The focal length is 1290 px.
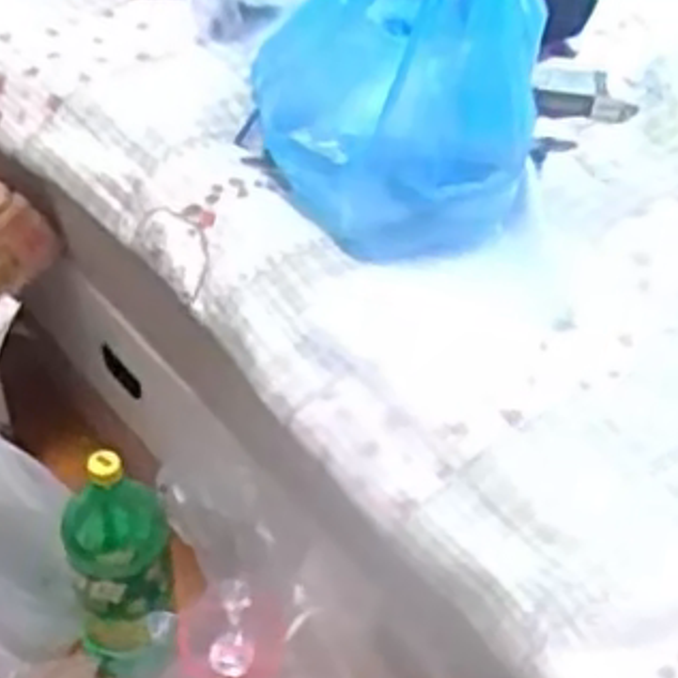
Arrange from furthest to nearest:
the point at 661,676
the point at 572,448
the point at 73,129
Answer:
the point at 73,129 → the point at 572,448 → the point at 661,676

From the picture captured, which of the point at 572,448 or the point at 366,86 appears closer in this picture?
the point at 572,448

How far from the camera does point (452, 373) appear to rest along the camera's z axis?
3.386 feet

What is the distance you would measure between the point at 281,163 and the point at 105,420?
439 mm

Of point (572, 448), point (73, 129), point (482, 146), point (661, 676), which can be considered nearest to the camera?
point (661, 676)

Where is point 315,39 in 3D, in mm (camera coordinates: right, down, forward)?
(-22, -264, 1176)

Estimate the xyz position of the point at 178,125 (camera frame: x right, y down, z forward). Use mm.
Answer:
(-153, -201, 1242)

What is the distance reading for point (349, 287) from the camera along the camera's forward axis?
1.105 m

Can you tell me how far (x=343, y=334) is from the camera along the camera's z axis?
108.2 centimetres

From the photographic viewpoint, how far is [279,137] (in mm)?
1169

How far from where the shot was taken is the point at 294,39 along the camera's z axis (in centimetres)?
120.3

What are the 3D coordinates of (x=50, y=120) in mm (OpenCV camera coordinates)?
(-282, -210, 1267)

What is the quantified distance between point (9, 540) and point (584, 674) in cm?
64.8

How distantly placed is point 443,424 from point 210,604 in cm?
24.4

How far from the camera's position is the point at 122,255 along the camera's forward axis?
1235mm

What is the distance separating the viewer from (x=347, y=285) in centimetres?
110.5

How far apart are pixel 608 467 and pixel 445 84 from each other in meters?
0.375

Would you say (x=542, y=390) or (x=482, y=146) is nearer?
(x=542, y=390)

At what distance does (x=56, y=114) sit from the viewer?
1.275 m

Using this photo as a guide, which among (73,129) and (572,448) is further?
(73,129)

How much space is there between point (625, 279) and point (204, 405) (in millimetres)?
415

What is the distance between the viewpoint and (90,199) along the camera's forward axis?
1228mm

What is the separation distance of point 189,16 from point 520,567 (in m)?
0.698
